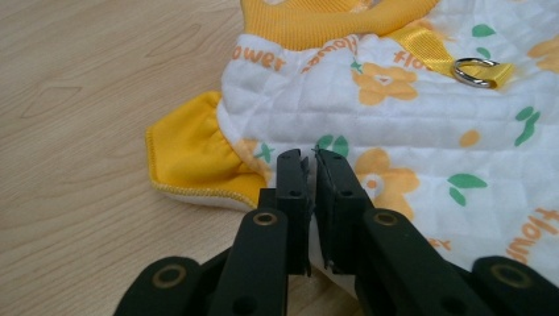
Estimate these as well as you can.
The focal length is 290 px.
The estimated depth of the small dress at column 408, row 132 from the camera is 9.6 cm.
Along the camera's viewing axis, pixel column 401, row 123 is 9.6 cm out.
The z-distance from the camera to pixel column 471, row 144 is 9.7 cm.
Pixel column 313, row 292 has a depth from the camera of 10.2 cm.
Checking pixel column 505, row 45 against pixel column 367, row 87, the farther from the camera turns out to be pixel column 505, row 45.
